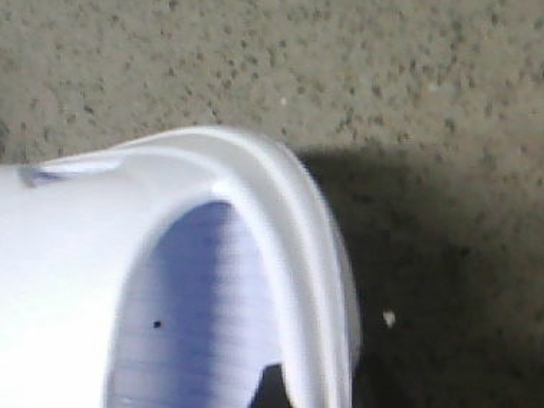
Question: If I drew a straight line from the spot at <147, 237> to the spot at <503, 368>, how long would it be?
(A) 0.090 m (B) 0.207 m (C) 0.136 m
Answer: A

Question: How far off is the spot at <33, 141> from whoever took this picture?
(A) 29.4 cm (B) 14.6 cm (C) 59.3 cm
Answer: A

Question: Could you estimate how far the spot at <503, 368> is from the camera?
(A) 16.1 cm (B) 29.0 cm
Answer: A

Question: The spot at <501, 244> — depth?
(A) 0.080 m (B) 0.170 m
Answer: B

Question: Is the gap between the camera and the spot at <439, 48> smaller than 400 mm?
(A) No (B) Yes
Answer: B

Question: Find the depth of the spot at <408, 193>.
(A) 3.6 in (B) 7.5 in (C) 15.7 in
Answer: B

